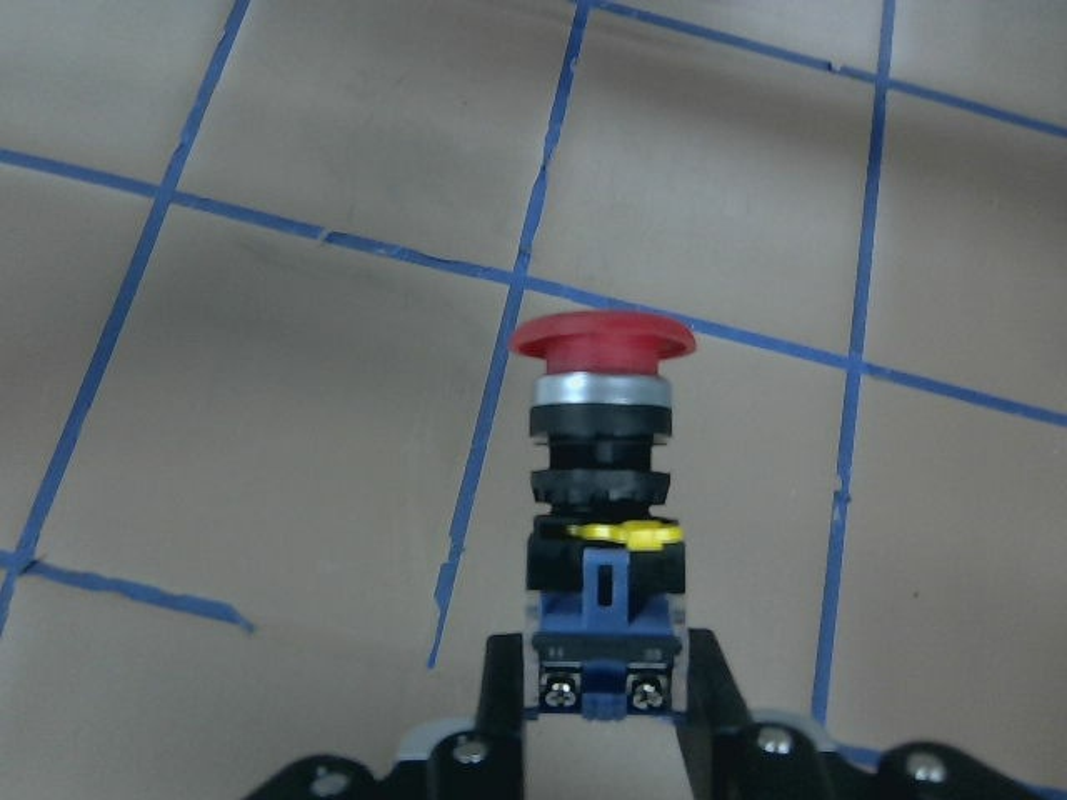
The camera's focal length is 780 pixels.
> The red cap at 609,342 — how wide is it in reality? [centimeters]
1.2 cm
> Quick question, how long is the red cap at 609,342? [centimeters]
3.7 cm
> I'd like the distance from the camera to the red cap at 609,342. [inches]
6.1 in
